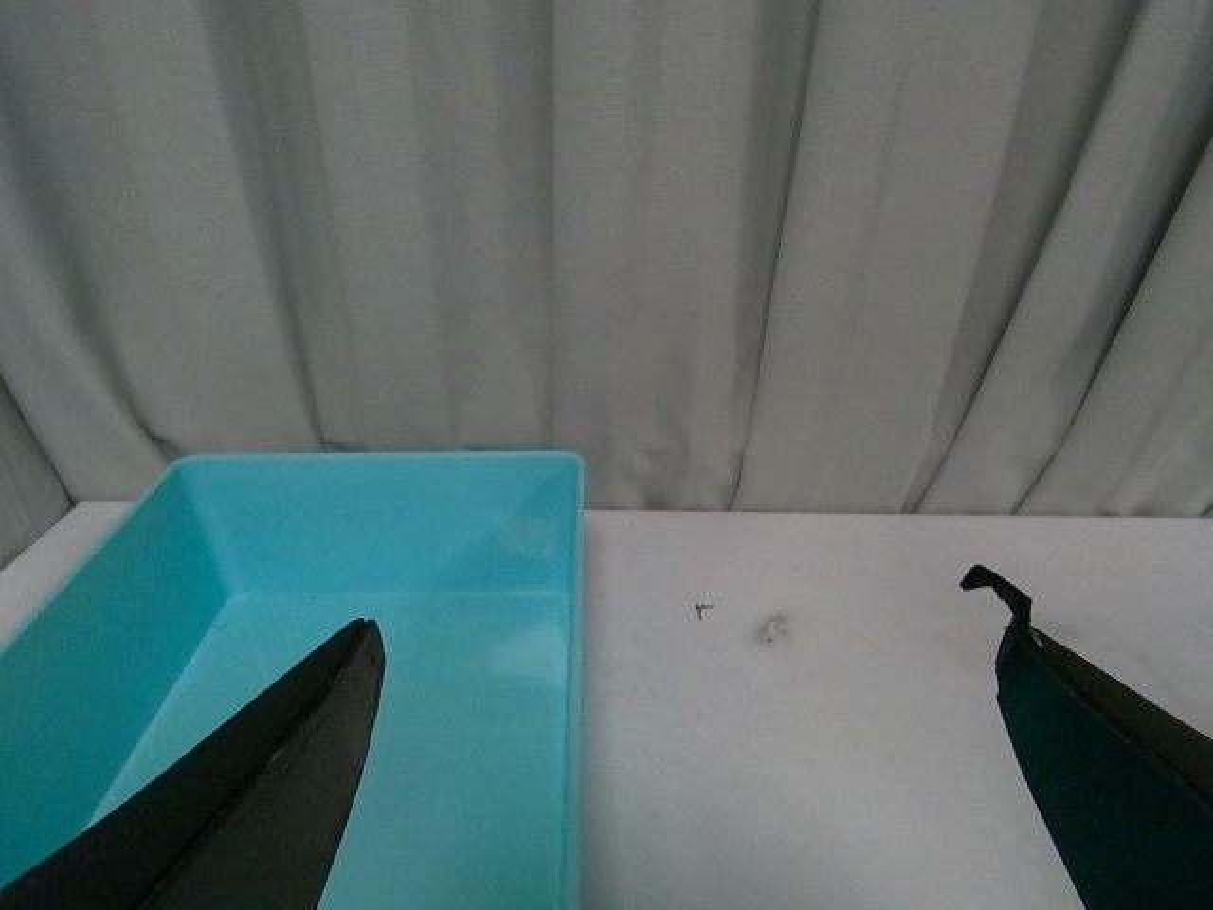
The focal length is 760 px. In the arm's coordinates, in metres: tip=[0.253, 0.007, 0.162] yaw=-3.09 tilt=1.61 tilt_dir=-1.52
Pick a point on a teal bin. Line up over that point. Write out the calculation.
Teal bin: pixel (465, 702)
Spot straight below the gripper: below the image
Gap right in the image ≈ -0.079 m
Gap up in the image ≈ 0.228 m
Image right, in the arm's axes = (cos(yaw), sin(yaw)) = (cos(-3.09), sin(-3.09)) = (-0.999, -0.052)
Image up, in the arm's axes = (-sin(yaw), cos(yaw)) = (0.052, -0.999)
Move = gap right × image right + gap up × image up = -0.079 × (-0.999, -0.052) + 0.228 × (0.052, -0.999) = (0.091, -0.224) m
Target = tip + move = (0.253, 0.007) + (0.091, -0.224) = (0.344, -0.217) m
Distance to move = √(0.091² + (-0.224)²) = 0.242 m
Lined up already (within 0.02 m)? 0.242 ≥ 0.02, so no
